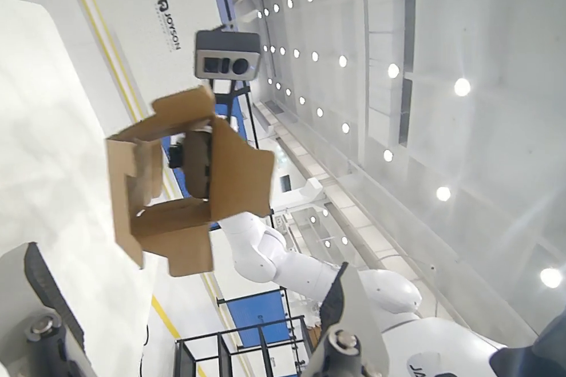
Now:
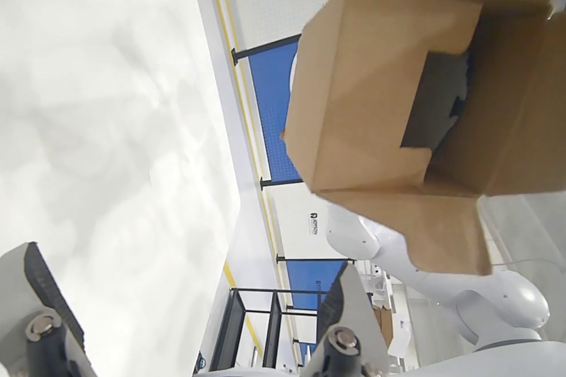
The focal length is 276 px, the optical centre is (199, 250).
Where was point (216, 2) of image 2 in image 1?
[120, 83]
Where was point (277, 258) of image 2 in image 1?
[217, 302]
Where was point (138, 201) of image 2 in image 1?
hidden
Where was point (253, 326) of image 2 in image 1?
[206, 375]
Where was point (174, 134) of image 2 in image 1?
[79, 203]
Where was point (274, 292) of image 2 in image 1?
[219, 334]
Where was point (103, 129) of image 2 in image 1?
[7, 208]
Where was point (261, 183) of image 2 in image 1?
hidden
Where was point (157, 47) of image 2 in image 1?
[54, 135]
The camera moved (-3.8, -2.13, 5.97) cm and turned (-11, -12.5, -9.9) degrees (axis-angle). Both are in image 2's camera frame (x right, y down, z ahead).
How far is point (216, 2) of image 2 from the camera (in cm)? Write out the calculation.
Match in image 1: (120, 83)
Lens distortion: too large to triangulate
Depth by eye ~ 222.9 cm
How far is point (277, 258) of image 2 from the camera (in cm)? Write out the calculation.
Match in image 1: (217, 302)
Lens distortion: small
Corrected for the turn = (217, 302) rotated by (11, 12.5, 9.9) degrees = (273, 257)
Shift in x = 273 - 277 = -4 px, too small to triangulate
Depth by eye ~ 399.1 cm
